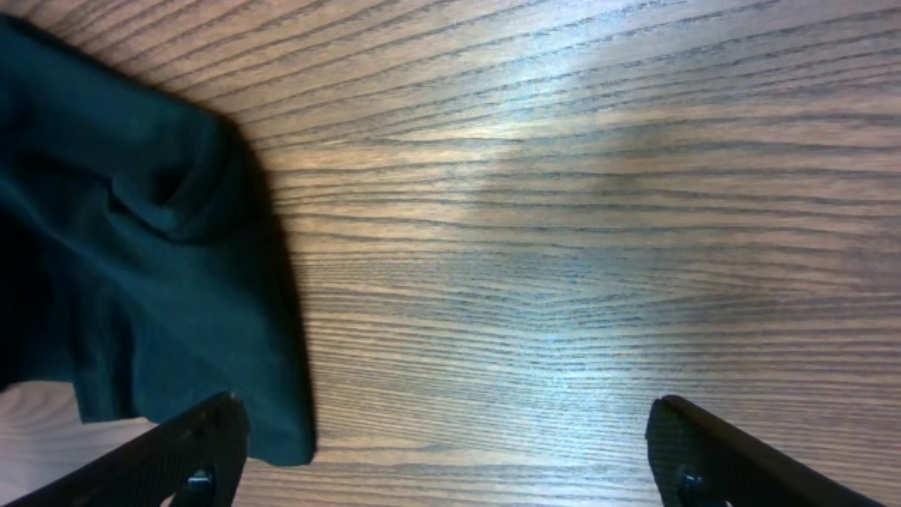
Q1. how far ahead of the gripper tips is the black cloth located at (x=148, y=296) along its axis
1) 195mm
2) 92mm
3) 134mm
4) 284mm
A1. 3) 134mm

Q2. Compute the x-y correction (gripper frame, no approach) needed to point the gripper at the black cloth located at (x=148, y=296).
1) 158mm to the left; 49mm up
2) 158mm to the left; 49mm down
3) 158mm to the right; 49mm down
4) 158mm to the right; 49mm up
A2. 2) 158mm to the left; 49mm down

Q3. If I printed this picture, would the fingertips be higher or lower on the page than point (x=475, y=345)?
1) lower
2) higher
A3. 1) lower

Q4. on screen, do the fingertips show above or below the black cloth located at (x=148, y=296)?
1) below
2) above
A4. 1) below

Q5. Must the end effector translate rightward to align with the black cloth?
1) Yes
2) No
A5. 2) No

